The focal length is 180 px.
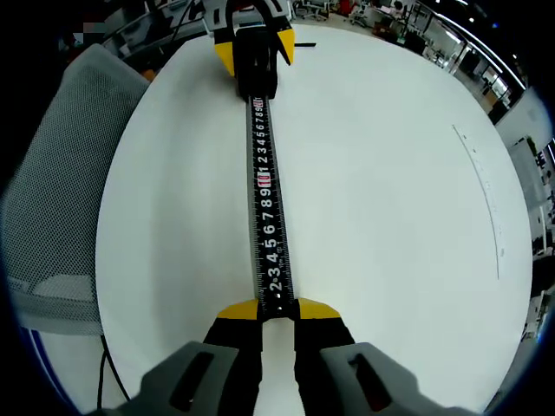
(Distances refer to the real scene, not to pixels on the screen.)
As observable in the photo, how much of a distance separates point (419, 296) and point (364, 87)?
27.9 centimetres

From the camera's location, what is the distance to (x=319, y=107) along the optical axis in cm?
18.1

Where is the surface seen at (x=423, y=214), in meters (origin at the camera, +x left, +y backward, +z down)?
(-0.146, -0.145, 0.000)

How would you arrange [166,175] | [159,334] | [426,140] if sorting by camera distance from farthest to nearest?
[426,140] → [166,175] → [159,334]

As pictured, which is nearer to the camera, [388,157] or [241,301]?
[241,301]

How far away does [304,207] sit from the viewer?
0.146 metres

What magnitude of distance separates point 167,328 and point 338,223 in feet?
0.565

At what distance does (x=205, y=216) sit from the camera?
0.143 metres

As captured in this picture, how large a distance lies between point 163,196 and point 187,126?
0.089m

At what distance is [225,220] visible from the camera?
5.58 inches

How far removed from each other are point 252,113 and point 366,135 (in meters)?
0.122

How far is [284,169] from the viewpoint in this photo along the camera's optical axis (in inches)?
6.12

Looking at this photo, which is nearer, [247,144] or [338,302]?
[338,302]

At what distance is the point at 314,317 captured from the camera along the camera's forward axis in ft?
0.266

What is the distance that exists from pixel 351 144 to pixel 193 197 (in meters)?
0.159

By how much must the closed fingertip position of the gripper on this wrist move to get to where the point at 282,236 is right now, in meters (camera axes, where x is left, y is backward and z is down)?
(0.003, -0.002, -0.047)

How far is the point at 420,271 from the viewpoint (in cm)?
12.9

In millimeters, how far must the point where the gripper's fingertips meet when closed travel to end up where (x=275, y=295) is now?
18

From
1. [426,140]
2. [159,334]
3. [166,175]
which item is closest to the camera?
[159,334]

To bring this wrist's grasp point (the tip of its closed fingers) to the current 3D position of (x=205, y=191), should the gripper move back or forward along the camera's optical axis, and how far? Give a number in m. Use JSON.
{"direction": "forward", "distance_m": 0.024}

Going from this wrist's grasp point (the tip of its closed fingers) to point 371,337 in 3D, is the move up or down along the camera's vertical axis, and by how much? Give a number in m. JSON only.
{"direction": "down", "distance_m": 0.041}

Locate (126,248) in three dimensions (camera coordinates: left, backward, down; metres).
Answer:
(0.153, -0.132, 0.033)

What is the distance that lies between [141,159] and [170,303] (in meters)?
0.161

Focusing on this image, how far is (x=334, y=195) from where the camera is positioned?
0.489ft

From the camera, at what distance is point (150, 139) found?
170 millimetres

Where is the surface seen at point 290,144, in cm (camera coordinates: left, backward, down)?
(-0.9, -16.4, -6.6)

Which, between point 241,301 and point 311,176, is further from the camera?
point 311,176
